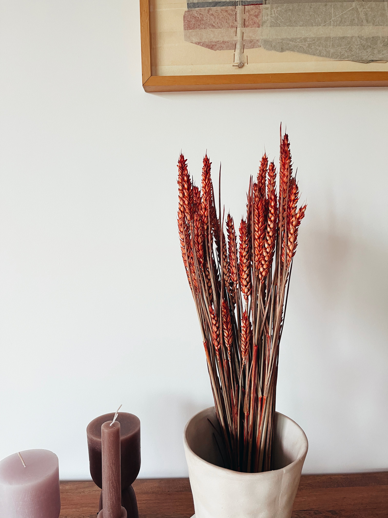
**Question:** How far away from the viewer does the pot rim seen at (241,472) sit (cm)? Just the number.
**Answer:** 54.6

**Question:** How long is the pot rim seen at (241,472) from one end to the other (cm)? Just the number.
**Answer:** 12.9

